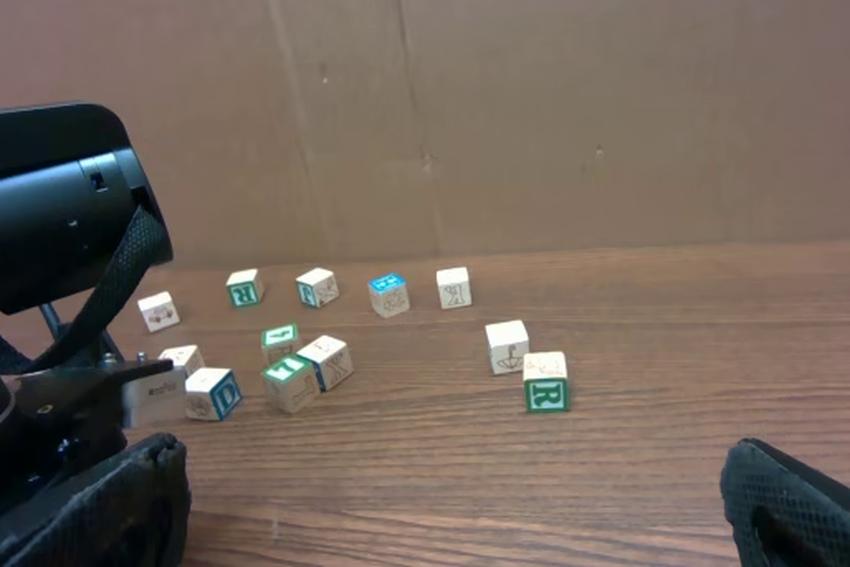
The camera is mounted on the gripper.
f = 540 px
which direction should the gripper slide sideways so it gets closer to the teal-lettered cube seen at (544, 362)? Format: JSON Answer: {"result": "right"}
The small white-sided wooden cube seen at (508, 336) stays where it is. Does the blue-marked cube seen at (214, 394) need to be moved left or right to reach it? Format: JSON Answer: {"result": "right"}
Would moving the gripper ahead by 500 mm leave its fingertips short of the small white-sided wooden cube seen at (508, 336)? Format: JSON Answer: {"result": false}
